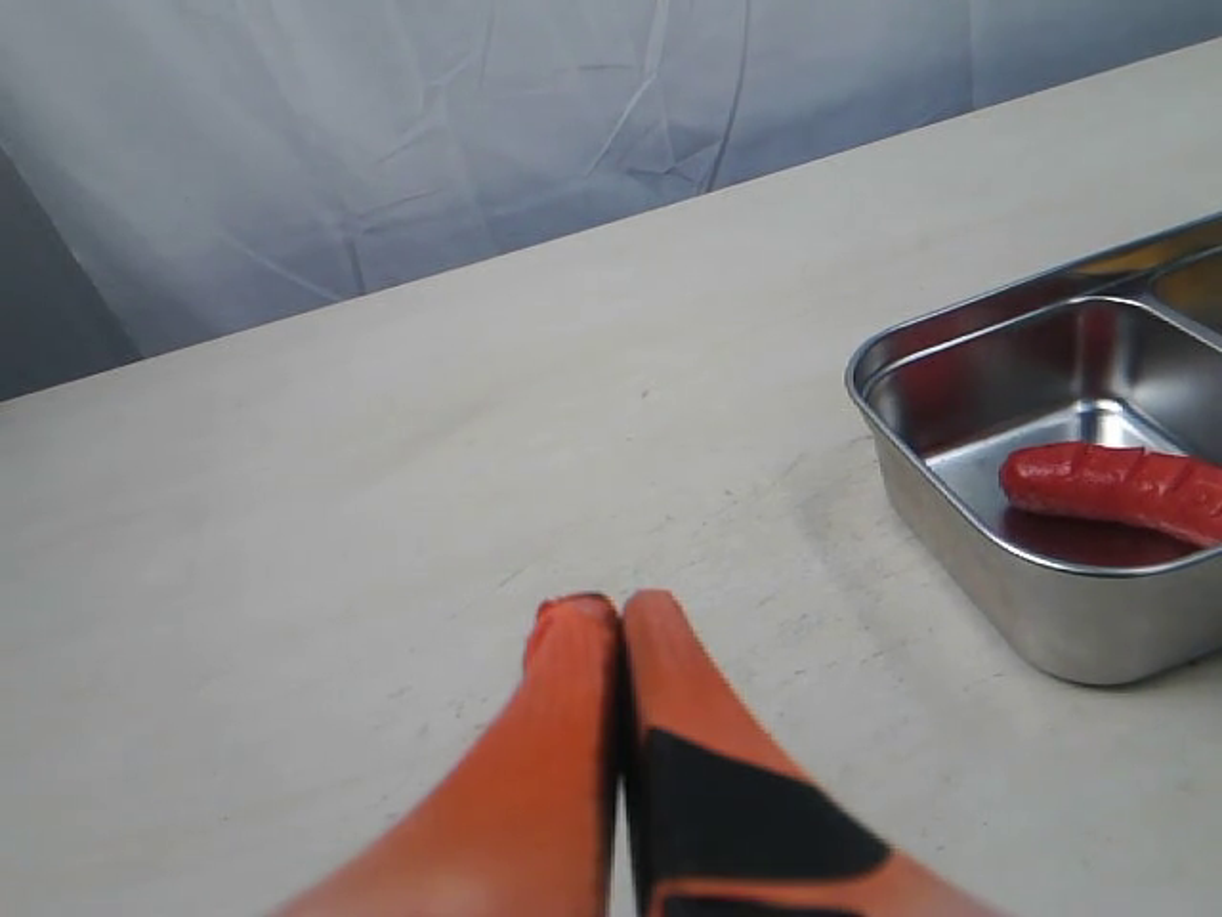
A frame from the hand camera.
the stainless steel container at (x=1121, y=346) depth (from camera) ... 0.386 meters.
